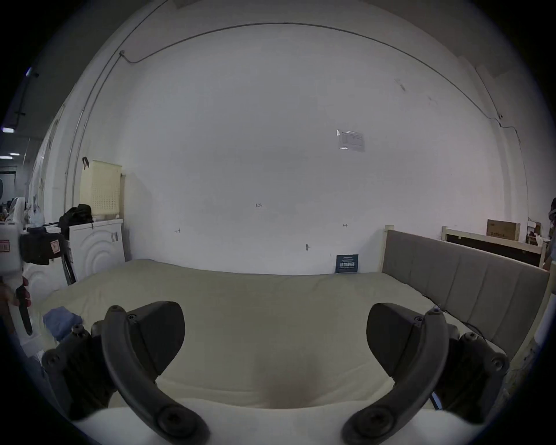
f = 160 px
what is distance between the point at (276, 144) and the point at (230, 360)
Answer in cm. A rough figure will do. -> It's about 119 cm.
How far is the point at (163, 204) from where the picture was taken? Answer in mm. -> Estimated at 1103 mm.
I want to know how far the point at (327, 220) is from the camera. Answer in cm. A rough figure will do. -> 111 cm from the camera.
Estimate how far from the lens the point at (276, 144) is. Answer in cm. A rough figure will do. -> 107 cm or so.
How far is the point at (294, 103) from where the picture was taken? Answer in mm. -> Looks like 1039 mm.
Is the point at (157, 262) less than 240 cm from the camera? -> Yes
